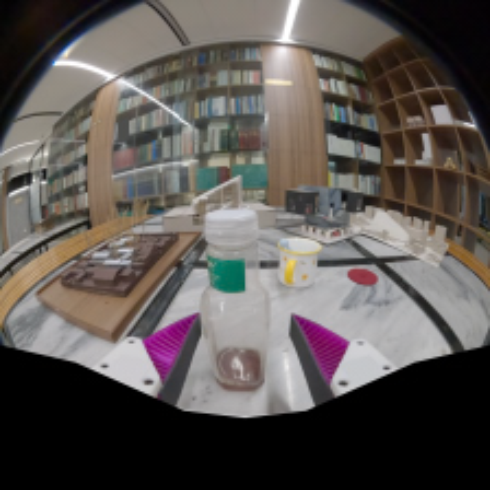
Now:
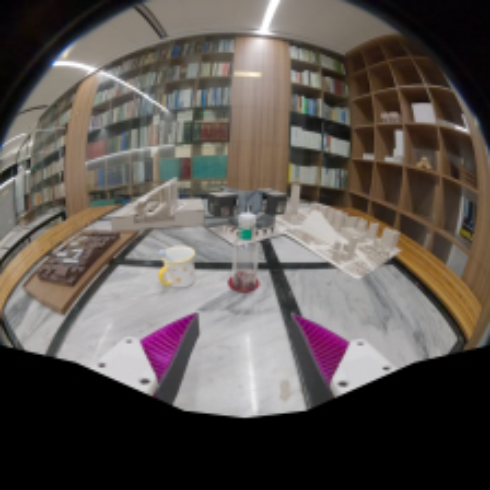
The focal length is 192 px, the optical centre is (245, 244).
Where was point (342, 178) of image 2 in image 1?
[377, 184]
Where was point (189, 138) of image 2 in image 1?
[226, 147]
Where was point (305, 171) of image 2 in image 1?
[343, 179]
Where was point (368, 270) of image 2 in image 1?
[439, 259]
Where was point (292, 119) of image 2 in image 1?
[326, 127]
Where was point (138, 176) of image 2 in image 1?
[173, 186]
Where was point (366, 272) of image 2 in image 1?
[439, 261]
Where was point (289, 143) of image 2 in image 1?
[327, 151]
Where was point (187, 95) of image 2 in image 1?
[220, 103]
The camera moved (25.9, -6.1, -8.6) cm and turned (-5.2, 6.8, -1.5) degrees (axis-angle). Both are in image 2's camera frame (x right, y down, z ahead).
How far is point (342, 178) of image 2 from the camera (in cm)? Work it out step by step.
Same point in image 1: (377, 184)
Lens distortion: too large to triangulate
Estimated depth ≈ 235.8 cm
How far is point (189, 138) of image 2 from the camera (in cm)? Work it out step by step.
Same point in image 1: (226, 147)
Lens distortion: too large to triangulate
Estimated depth ≈ 204.2 cm
